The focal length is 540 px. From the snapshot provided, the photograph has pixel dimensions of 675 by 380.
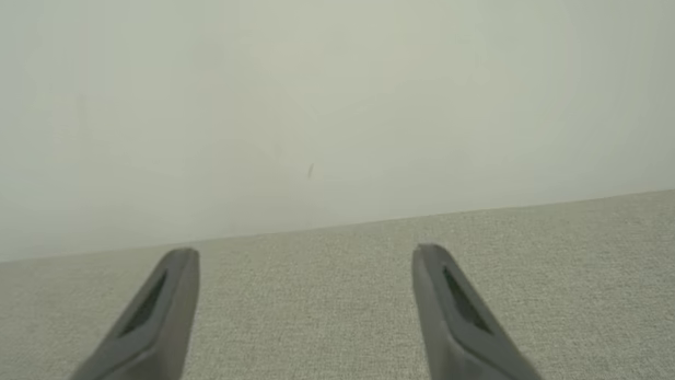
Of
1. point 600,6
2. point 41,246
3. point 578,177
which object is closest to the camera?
point 600,6

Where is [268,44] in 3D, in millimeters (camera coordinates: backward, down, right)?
(-636, -167, -80)

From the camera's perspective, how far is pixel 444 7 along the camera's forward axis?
602mm

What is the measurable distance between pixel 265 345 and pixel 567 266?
0.689 ft

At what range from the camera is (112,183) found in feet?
2.363

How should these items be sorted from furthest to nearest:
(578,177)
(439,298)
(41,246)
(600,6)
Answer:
(41,246) → (578,177) → (600,6) → (439,298)

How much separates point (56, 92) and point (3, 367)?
1.417ft

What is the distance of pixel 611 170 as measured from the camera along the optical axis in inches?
25.08

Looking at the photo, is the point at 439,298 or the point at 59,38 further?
the point at 59,38

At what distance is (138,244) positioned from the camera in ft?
2.453

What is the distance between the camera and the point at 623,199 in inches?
18.45

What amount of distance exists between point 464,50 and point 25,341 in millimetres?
514

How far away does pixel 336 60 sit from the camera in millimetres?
633

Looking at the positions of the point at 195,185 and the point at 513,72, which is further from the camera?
the point at 195,185

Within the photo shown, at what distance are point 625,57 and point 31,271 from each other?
2.164 feet

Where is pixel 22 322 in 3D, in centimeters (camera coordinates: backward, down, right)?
(-41.3, 10.6, -25.4)

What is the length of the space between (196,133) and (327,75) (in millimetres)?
183

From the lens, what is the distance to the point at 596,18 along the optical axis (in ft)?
1.929

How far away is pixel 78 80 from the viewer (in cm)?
67.6

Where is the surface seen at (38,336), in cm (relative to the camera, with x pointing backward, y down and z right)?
(-38.5, 11.0, -22.5)

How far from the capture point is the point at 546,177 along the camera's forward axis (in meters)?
0.649

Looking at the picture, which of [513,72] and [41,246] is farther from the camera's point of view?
[41,246]

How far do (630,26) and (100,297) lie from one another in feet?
1.941
